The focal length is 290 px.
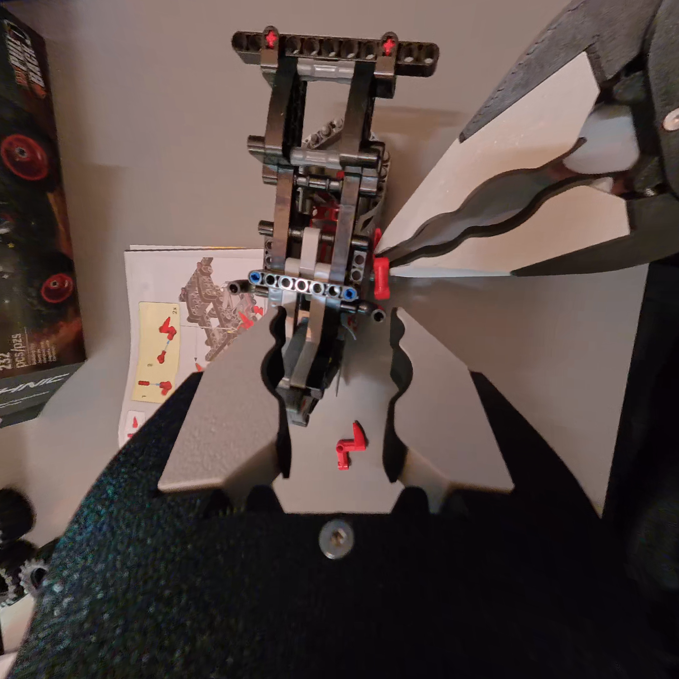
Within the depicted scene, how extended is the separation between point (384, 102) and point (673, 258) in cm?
23.5

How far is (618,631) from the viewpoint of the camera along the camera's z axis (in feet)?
0.142

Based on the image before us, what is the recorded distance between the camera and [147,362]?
249 millimetres

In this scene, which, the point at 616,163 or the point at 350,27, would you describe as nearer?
the point at 616,163

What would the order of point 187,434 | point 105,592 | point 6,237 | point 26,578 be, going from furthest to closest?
point 26,578 > point 6,237 > point 187,434 > point 105,592

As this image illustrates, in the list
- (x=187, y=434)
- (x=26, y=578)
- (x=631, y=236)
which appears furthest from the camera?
(x=26, y=578)

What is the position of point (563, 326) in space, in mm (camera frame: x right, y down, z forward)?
(153, -9, 197)

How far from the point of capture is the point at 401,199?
204 mm

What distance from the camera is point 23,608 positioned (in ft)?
1.052

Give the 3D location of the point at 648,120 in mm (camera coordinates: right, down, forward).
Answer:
(102, -73, 96)

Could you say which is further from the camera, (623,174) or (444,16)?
(444,16)

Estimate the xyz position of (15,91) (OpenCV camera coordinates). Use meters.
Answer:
(-0.237, -0.182, 0.211)

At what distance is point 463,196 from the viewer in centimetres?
12.5

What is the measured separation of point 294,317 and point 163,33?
0.248m

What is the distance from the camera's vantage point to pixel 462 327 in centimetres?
20.8

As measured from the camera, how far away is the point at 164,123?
224 mm

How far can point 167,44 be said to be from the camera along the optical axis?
21.6 cm

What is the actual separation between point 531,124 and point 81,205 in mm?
322

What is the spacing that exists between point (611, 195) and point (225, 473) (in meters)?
0.156

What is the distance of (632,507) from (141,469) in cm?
30.3

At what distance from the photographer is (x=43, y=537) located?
0.302m

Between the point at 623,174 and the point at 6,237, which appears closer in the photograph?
the point at 623,174

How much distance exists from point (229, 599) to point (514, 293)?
22.0 centimetres
